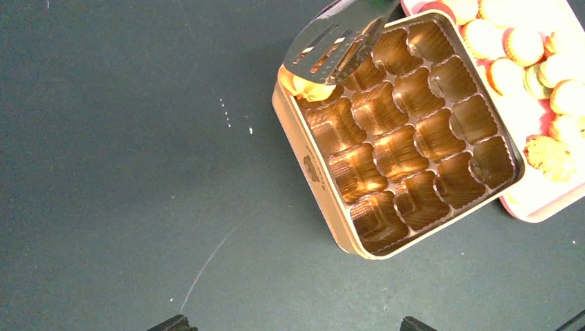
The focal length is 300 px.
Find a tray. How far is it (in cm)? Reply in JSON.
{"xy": [409, 156], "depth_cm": 27.7}
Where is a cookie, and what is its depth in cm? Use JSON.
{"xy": [523, 43], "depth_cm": 35.0}
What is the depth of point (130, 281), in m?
0.246
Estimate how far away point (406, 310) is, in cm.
28.3
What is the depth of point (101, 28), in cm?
27.8
